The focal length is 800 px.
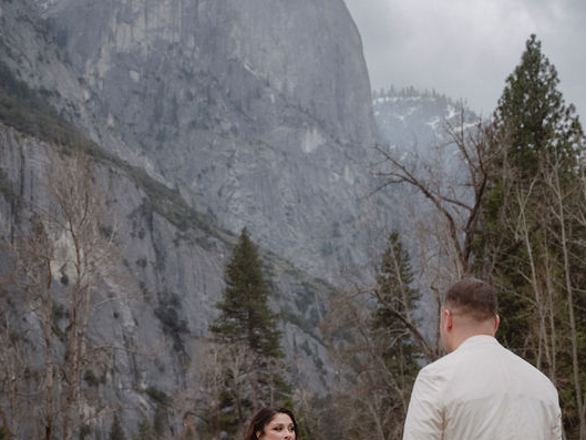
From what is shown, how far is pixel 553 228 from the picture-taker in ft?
89.6

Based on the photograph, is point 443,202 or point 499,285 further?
point 499,285

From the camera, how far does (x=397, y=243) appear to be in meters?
28.5

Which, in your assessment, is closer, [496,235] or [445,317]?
[445,317]

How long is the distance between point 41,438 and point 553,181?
1777 cm

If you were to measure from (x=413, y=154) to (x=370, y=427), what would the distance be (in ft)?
64.1

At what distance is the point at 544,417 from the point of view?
3003 millimetres

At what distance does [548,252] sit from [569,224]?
1.30 metres

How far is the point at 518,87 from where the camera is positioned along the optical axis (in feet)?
109

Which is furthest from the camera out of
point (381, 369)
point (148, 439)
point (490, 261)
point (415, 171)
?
point (148, 439)

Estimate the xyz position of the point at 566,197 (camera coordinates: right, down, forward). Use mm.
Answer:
(9346, -755, 26698)

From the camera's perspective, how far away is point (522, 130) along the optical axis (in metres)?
32.7

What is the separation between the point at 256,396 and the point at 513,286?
14.3m

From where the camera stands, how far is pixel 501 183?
26398mm

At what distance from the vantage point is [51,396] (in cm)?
1951

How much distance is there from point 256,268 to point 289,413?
129 ft

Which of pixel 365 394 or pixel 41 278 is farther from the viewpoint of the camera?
pixel 365 394

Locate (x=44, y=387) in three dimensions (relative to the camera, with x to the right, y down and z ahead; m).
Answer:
(-6.05, 4.10, 19.76)

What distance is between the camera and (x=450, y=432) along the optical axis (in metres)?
2.91

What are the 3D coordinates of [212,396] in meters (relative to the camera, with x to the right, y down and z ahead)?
(-3.17, 6.98, 31.63)

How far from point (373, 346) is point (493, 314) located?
2634cm

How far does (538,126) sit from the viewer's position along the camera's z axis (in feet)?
108

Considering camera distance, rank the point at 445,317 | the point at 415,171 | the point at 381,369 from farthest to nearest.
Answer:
the point at 381,369, the point at 415,171, the point at 445,317
